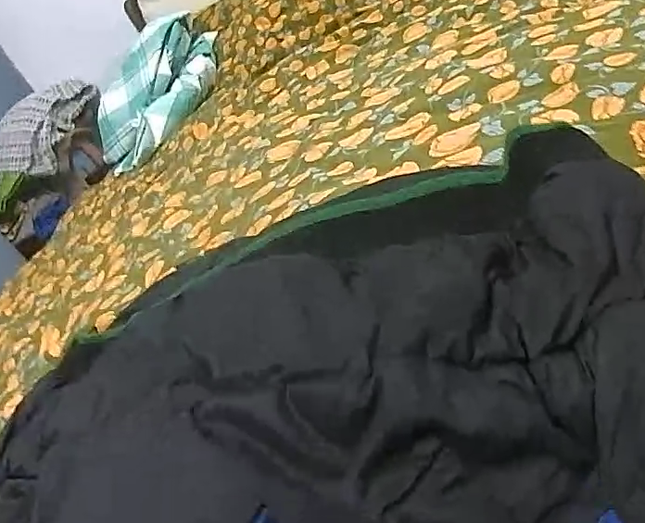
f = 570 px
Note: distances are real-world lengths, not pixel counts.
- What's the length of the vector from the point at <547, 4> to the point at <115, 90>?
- approximately 132.1 centimeters
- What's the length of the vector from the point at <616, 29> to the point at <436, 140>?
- approximately 22.1 centimeters
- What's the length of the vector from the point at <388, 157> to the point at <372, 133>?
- approximately 9.2 centimeters
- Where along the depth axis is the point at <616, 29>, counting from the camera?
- approximately 47.0 centimeters
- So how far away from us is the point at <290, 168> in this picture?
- approximately 61.9 centimeters
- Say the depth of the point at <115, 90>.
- approximately 159.2 centimeters
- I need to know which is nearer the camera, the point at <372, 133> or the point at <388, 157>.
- the point at <388, 157>
